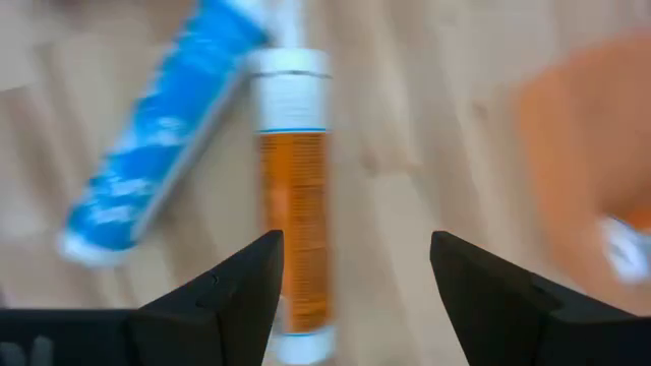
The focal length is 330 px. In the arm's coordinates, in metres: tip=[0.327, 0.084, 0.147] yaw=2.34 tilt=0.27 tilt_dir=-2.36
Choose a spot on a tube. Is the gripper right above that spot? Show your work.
Tube: at (177, 110)
Where the gripper would land: (340, 190)
Gap right in the image ≈ -0.106 m
Gap up in the image ≈ 0.055 m
Image right, in the arm's axes = (cos(yaw), sin(yaw)) = (cos(2.34), sin(2.34)) = (-0.696, 0.718)
Image up, in the arm's axes = (-sin(yaw), cos(yaw)) = (-0.718, -0.696)
Move = gap right * image right + gap up * image up = -0.106 * (-0.696, 0.718) + 0.055 * (-0.718, -0.696) = (0.034, -0.114) m
Target = tip + move = (0.327, 0.084) + (0.034, -0.114) = (0.361, -0.030) m
Distance to move = sqrt(0.034^2 + (-0.114)^2) = 0.119 m
Lined up (within 0.02 m)? 0.119 >= 0.02, so no
